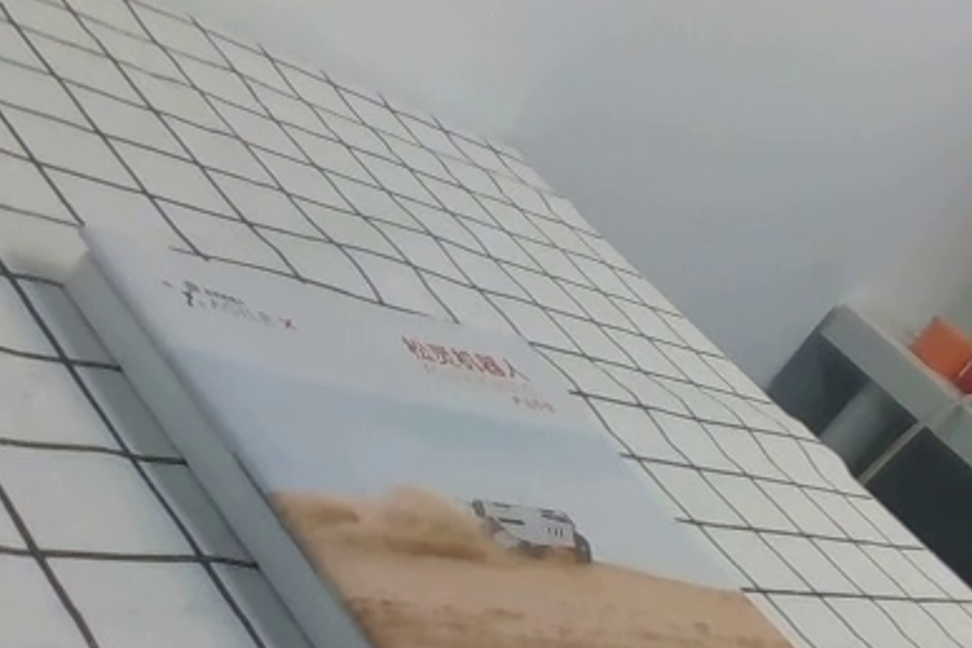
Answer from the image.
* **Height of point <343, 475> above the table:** 1.7 centimeters
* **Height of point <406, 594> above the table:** 1.7 centimeters
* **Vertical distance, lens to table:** 18.9 centimeters
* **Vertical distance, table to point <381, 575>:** 1.8 centimeters
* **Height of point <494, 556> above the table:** 1.6 centimeters
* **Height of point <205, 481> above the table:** 0.0 centimeters
